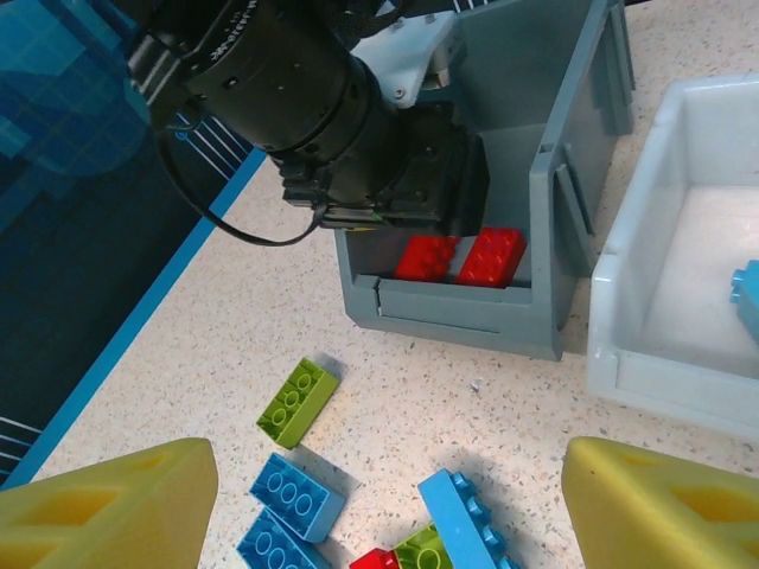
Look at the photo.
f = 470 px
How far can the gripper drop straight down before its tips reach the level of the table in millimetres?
193 mm
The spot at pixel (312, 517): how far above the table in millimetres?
18 mm
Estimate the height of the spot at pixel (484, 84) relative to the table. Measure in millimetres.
56 mm
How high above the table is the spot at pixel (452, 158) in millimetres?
140 mm
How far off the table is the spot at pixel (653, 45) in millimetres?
0 mm
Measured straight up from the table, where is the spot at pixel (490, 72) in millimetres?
66 mm
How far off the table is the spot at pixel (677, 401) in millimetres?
34 mm
